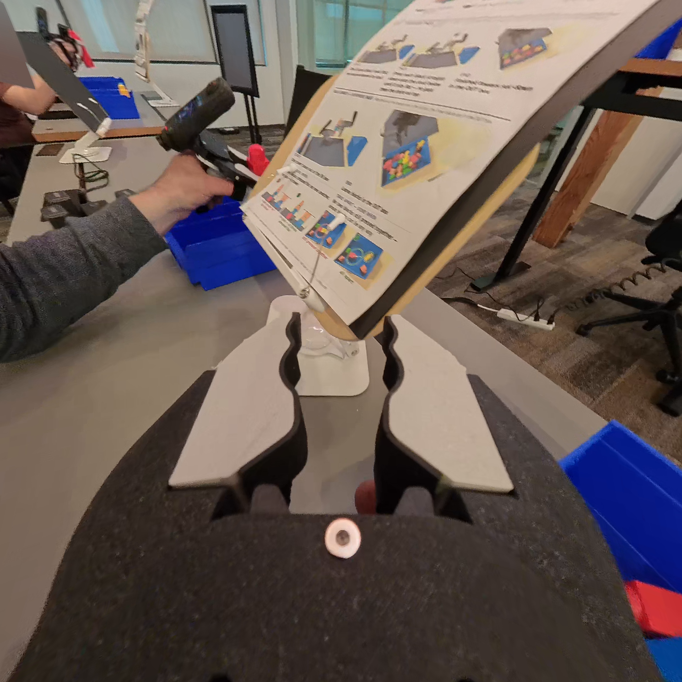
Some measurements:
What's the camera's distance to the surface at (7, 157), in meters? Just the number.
1.56
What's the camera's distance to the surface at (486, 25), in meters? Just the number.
0.27
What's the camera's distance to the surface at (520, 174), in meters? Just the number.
0.21
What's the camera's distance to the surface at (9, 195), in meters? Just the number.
1.65
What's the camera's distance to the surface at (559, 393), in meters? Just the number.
0.43
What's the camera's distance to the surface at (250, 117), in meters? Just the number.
1.67
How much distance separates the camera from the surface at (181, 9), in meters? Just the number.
3.47
